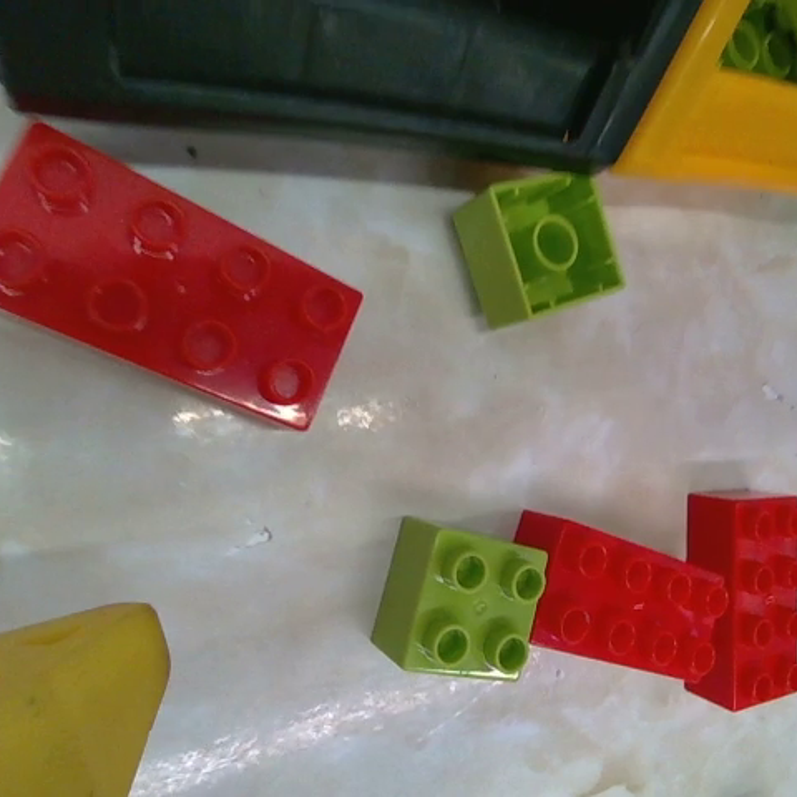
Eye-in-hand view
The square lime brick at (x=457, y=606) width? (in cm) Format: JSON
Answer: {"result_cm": 3.6}
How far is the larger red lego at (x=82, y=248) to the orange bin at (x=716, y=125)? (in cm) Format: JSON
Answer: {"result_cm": 14.1}
